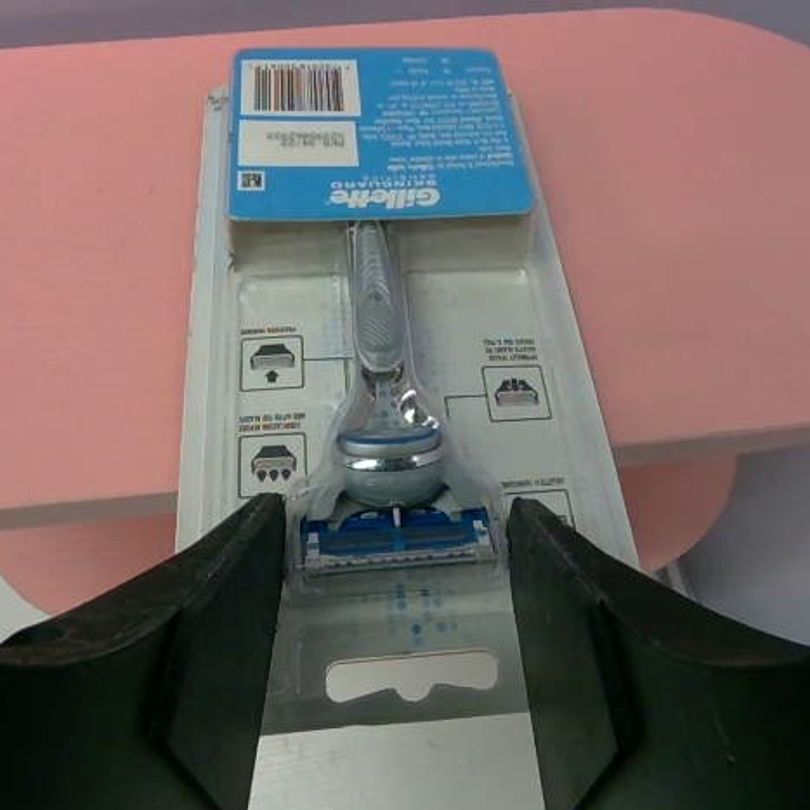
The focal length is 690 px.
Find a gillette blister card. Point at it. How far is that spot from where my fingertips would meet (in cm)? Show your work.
Where the fingertips would meet: pixel (385, 500), depth ≈ 14.9 cm
Gillette blister card: pixel (346, 134), depth ≈ 18.6 cm
Forward = object depth − fingertip depth = 18.6 − 14.9 = 3.7 cm
Right of the fingertips ≈ -1.2 cm
Down from the fingertips ≈ -9.5 cm
Total distance = √(forward² + right² + down²) = √(3.7² + (-1.2)² + (-9.5)²) = 10.3 cm
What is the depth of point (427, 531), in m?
0.15
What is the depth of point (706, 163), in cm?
21.9
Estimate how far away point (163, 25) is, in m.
0.25
